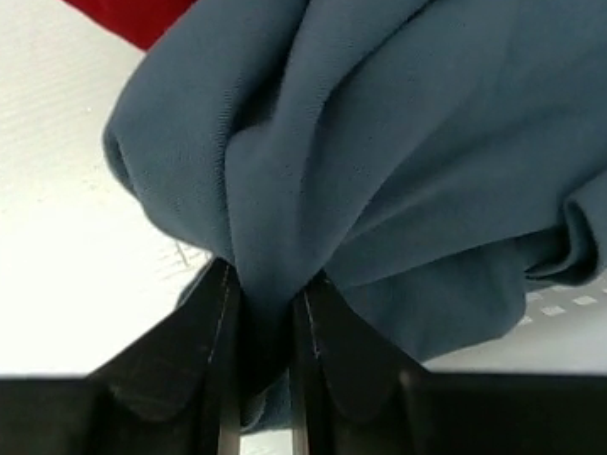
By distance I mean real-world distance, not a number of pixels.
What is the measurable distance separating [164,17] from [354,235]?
0.083 metres

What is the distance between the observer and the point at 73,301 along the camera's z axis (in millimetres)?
288

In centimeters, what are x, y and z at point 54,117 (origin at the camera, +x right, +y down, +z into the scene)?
(-11.0, -4.9, 28.6)

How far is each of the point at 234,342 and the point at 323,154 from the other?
0.052 meters

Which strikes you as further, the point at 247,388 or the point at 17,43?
the point at 17,43

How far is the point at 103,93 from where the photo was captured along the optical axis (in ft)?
0.944

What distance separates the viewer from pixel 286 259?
12.3 cm

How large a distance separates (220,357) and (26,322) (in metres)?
0.225

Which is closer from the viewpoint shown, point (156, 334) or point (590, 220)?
point (156, 334)

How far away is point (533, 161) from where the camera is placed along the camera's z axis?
19.5 centimetres

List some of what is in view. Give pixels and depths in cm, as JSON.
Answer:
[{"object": "slate-blue t-shirt", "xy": [491, 76], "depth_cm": 18.1}]

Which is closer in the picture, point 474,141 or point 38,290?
point 474,141

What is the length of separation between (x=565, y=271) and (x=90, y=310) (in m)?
0.191

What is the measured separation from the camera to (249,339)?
0.399 ft

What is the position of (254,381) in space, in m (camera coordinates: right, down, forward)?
(-0.009, 0.028, 0.123)

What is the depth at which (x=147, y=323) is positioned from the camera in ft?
0.952

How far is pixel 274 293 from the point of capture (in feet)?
0.400

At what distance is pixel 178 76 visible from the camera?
0.138 m
